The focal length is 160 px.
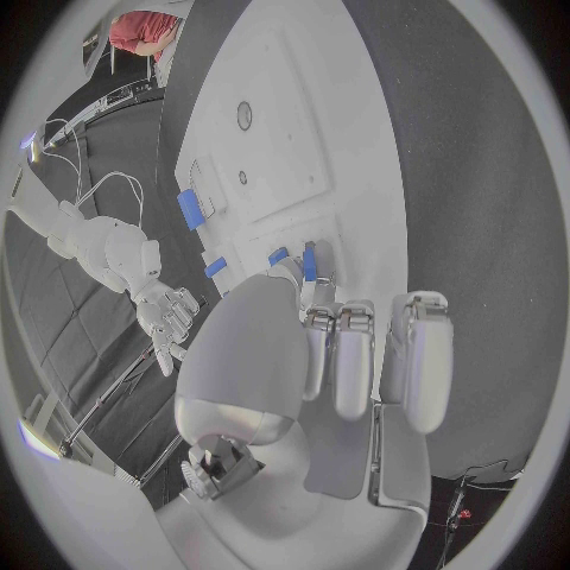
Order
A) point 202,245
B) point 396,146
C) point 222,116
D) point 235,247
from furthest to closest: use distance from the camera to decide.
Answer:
point 202,245, point 235,247, point 222,116, point 396,146

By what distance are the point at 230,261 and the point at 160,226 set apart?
2.966 feet

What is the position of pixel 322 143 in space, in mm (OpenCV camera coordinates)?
(25, -82, 96)

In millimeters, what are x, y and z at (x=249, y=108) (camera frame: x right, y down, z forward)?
(-32, -124, 105)

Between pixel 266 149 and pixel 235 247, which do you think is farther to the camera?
pixel 235 247

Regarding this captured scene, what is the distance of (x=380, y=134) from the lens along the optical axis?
7.1cm

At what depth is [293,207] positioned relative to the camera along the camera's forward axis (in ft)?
0.46

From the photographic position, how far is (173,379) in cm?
86.8

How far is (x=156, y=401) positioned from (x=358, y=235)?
1.32 meters

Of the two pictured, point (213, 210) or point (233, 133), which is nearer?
point (233, 133)

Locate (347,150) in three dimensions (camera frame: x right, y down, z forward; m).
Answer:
(0.041, -0.073, 0.089)

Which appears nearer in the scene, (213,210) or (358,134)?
(358,134)

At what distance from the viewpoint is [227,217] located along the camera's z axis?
221 mm

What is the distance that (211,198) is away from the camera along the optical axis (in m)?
0.19

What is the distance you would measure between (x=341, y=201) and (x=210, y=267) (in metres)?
0.22

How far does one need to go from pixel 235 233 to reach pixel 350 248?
168 millimetres

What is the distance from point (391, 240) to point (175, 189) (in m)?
0.49

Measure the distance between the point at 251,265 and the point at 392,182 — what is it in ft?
0.65

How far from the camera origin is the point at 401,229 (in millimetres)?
90

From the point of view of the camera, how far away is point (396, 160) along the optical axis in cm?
7.4

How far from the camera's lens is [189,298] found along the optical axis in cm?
27.2

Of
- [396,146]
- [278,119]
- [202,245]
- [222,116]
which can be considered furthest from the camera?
[202,245]

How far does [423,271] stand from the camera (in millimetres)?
94
